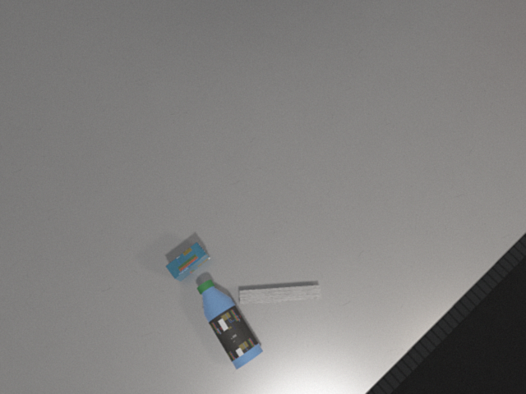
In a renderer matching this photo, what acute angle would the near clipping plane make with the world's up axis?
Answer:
74 deg
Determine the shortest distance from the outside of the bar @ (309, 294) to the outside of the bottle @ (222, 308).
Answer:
0.3 inches
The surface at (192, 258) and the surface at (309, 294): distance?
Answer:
8.6 inches
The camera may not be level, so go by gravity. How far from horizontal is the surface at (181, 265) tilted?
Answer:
0 deg
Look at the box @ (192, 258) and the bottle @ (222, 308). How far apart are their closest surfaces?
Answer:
1.3 inches
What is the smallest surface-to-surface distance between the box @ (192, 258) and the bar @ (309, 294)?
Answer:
3.3 inches
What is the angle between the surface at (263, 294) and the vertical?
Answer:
90 deg
